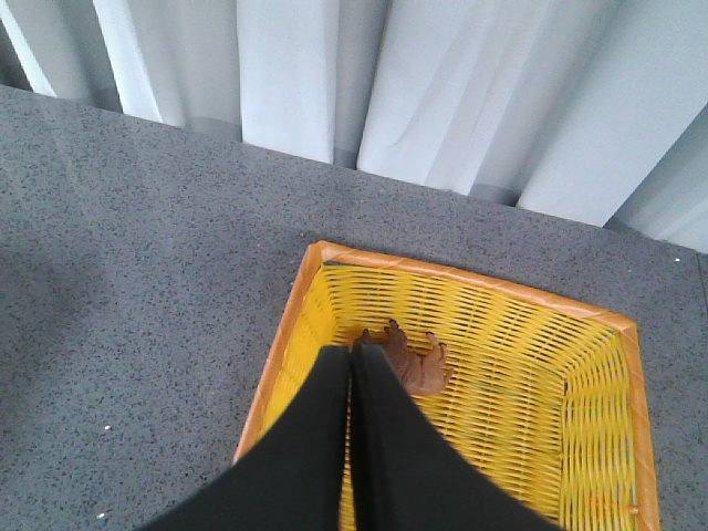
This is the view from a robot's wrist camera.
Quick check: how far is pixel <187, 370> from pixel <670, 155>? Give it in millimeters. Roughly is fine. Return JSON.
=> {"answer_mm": 483}
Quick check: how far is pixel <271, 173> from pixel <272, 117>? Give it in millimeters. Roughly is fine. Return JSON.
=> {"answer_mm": 58}
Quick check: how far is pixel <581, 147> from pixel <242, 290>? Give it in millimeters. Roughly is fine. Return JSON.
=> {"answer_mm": 339}
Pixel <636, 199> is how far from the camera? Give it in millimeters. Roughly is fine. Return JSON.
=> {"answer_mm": 577}
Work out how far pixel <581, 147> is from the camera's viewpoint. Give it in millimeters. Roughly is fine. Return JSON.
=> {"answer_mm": 507}
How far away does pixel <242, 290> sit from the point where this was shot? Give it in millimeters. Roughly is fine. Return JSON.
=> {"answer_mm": 502}
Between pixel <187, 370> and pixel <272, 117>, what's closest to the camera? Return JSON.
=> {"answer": "pixel <187, 370>"}
